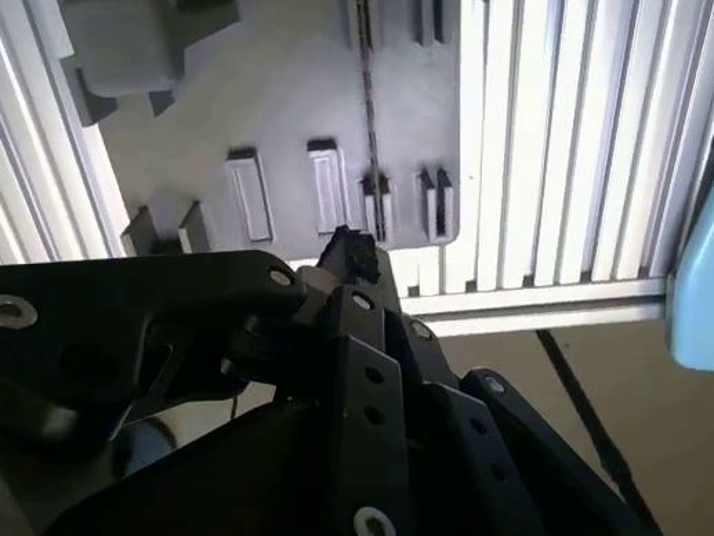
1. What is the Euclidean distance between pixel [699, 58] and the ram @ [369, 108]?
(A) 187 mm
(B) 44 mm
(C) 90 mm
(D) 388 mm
(A) 187 mm
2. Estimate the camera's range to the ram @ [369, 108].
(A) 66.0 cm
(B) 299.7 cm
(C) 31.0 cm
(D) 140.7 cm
(C) 31.0 cm
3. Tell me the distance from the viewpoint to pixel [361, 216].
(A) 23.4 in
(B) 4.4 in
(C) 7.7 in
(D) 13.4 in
(D) 13.4 in
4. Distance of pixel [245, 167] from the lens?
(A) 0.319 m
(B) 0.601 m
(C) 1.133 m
(A) 0.319 m
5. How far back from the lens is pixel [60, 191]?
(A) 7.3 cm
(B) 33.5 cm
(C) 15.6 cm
(B) 33.5 cm
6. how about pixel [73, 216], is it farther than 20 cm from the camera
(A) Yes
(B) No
(A) Yes
